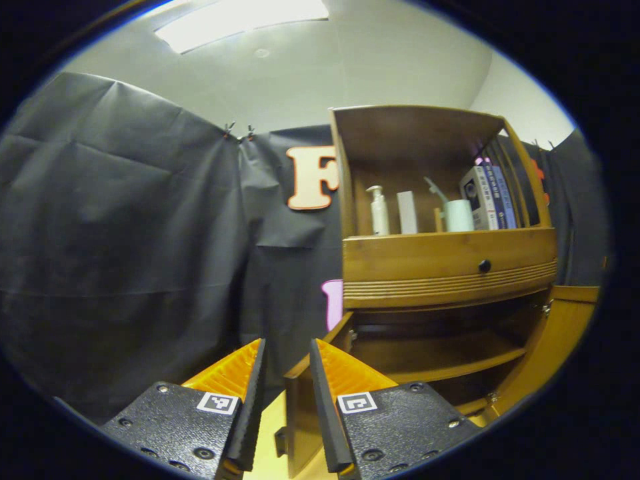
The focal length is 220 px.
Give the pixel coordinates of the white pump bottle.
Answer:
(379,211)

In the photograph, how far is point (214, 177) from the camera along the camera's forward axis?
716 mm

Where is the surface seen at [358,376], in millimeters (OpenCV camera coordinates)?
(24, 82, 91)

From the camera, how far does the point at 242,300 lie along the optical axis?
2.390ft

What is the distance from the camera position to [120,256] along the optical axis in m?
0.355

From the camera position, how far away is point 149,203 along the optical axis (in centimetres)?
45.2

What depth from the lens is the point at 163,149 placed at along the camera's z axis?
1.632 ft

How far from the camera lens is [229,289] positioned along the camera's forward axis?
0.652m

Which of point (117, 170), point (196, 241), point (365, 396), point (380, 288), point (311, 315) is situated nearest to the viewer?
point (365, 396)

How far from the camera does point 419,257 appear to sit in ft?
0.599

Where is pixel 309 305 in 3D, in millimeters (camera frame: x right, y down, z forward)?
(-35, 287, 786)

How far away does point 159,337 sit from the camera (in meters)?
0.407

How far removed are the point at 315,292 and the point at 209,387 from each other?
747mm

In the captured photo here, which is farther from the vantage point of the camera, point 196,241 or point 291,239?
point 291,239

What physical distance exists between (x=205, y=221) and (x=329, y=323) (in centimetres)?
63.3

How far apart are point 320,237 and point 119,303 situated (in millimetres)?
732

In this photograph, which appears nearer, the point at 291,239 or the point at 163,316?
the point at 163,316

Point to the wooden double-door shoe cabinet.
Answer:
(451,263)

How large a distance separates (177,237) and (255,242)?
322 millimetres
